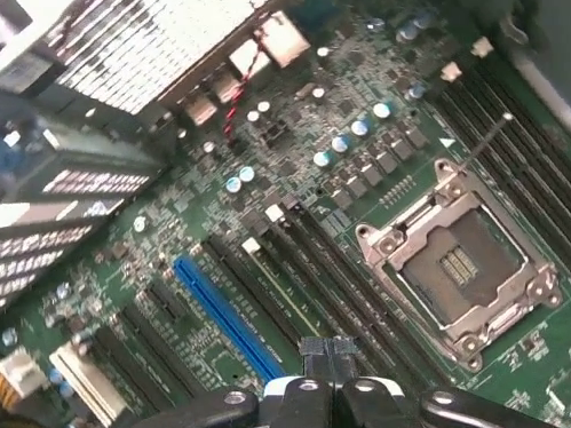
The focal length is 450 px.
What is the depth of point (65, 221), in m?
0.20
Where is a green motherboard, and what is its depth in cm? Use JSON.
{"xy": [348, 132], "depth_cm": 24.8}
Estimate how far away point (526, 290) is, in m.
0.24
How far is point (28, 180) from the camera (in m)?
0.14
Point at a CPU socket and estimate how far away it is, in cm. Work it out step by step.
Location: (453, 259)
Edge pixels: (410, 207), (509, 327)
Apparent span = √((509 − 410)² + (327 − 207)²) = 156 px
True span ≈ 8.4 cm
Distance = focal length × true span / apparent span = 450 × 8.4 / 156 = 24.2 cm
